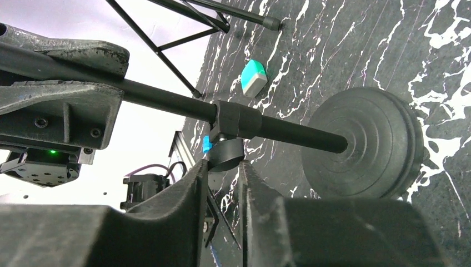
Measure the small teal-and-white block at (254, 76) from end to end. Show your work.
Physical span ≈ 5.4 cm
Edge pixels: (243, 93), (262, 65)
Span in the image = √((262 − 243)² + (93 − 65)²) = 34 px
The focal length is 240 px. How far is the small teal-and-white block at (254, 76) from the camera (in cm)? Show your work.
Depth = focal length × physical span ÷ span in the image = 240 × 5.4 ÷ 34 = 38.1 cm
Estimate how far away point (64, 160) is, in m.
0.257
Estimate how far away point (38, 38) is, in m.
0.119
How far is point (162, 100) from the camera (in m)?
0.135
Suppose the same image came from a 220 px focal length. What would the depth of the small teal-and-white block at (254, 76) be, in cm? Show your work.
Depth = focal length × physical span ÷ span in the image = 220 × 5.4 ÷ 34 = 34.9 cm
